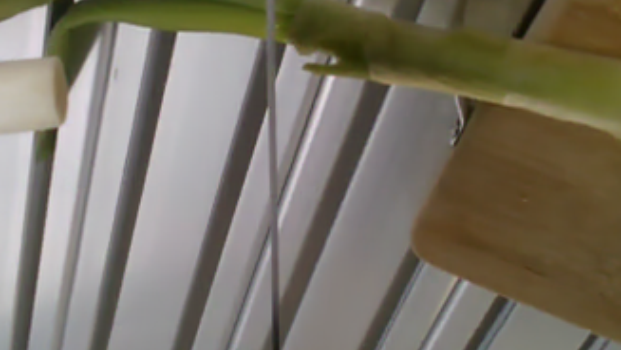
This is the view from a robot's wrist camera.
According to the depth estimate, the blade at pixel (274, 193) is 320 millimetres from the camera.
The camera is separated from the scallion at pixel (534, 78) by 259 millimetres.
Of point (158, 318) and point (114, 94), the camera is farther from point (158, 318).
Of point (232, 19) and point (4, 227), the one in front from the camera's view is point (232, 19).
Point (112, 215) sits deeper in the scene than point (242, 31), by 72 millimetres.
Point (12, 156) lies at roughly 352 millimetres from the camera.
